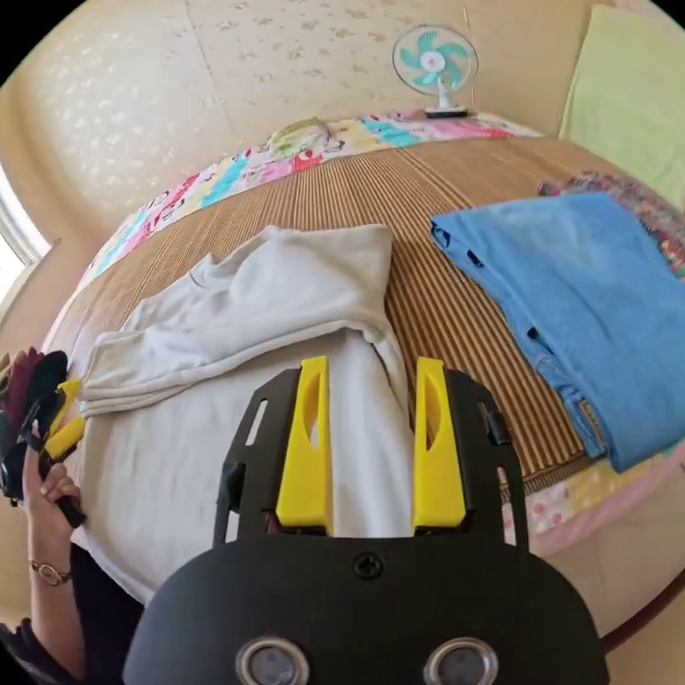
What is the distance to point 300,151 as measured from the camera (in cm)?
102.2

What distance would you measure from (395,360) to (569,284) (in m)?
0.206

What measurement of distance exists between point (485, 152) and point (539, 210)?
21.45 inches

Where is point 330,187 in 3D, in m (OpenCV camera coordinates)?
(-0.039, -0.410, 0.630)

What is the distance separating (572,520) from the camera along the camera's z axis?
0.448ft

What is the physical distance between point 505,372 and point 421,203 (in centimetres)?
40.0

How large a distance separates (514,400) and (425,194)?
1.572 feet

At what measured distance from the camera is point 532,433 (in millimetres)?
184

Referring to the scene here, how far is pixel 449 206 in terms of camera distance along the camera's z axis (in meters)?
0.453

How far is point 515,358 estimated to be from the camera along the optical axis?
0.776ft

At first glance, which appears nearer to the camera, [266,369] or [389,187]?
[266,369]

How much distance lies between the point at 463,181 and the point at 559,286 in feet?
1.481

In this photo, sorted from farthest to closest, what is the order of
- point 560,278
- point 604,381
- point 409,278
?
point 409,278
point 560,278
point 604,381

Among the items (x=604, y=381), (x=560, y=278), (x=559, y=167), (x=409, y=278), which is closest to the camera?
(x=604, y=381)

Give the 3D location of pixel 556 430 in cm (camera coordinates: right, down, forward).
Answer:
(19.8, 7.8, 18.0)

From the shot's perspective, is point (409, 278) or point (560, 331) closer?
point (560, 331)

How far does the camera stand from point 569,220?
0.264 m

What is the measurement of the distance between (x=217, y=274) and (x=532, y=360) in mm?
489

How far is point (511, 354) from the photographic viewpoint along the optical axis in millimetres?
240

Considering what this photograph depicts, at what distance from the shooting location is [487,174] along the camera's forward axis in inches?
20.48

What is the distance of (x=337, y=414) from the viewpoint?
0.768 feet

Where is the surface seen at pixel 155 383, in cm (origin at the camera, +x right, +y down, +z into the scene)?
(-26.1, 5.1, 30.9)

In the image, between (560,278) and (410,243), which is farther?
(410,243)
